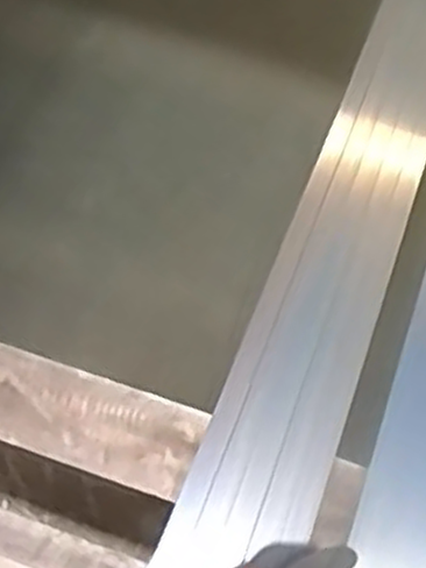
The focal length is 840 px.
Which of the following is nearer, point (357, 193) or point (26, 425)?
point (357, 193)

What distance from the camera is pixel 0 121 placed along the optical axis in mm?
1836

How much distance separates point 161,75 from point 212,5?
29.4 cm

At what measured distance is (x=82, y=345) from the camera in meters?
1.69

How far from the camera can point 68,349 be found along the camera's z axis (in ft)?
5.54

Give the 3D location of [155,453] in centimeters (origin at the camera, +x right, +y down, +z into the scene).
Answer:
(-6.0, 17.8, 90.9)

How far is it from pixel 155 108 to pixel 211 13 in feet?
1.28

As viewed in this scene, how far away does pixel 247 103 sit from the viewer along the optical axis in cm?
189.0

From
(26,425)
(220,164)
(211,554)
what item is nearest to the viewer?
(211,554)

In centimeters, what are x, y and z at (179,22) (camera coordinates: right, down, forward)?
(-8.4, -66.4, 212.0)

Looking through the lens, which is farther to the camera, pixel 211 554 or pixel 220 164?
pixel 220 164

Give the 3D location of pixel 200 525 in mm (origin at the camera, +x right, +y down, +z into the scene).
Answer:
(-8, 176, 629)

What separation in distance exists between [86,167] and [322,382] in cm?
123.0

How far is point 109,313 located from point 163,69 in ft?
2.02

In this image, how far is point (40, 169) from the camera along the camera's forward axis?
1.81 m

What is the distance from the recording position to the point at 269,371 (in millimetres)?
683

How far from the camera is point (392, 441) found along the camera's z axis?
2.204 feet

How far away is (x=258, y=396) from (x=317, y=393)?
47 millimetres

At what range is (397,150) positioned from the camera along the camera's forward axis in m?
0.81

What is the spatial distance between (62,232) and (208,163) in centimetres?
34.0

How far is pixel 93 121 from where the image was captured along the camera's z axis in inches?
72.42

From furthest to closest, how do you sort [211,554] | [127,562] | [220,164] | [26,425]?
[220,164]
[26,425]
[127,562]
[211,554]

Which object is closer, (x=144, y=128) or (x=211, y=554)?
(x=211, y=554)
